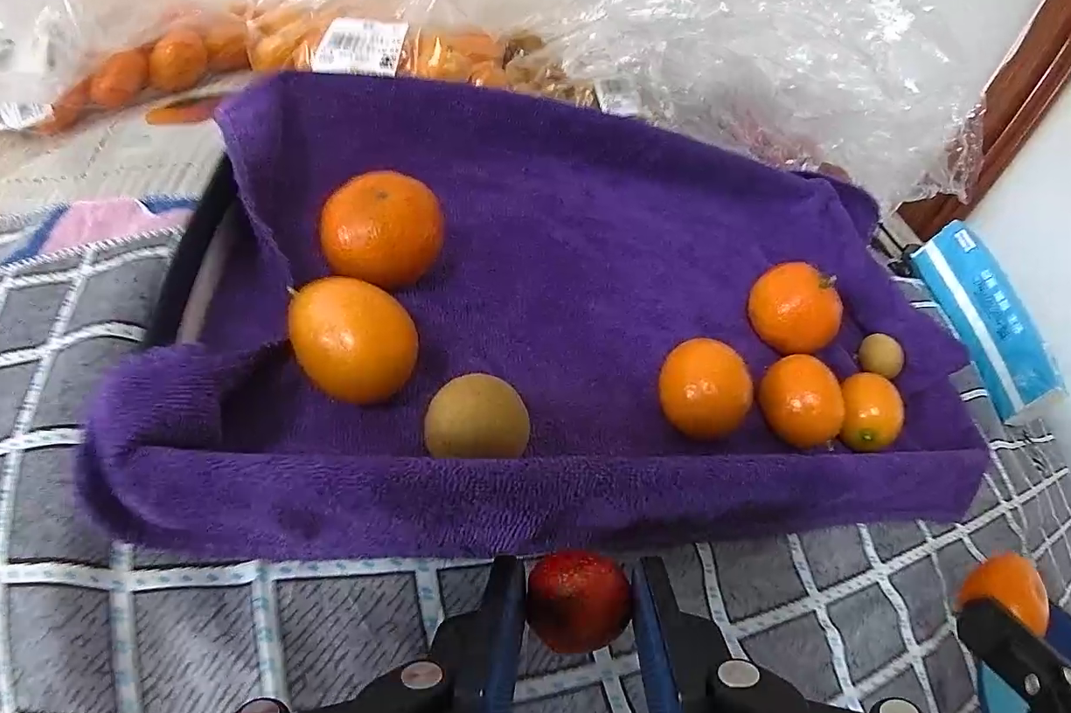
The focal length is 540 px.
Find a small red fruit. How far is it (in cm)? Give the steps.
Position in the image: (580, 601)
Opposite edges: (579, 550), (579, 654)
Apparent size = 654 - 550 = 104 px
Physical size ~ 2.3 cm
Depth = focal length * physical size / apparent size = 540 * 2.3 / 104 = 11.9 cm
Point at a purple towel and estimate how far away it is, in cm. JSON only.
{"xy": [587, 231], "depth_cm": 22.6}
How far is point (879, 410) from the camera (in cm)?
19.5
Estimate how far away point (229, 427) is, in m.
0.116
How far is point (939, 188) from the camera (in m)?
0.402
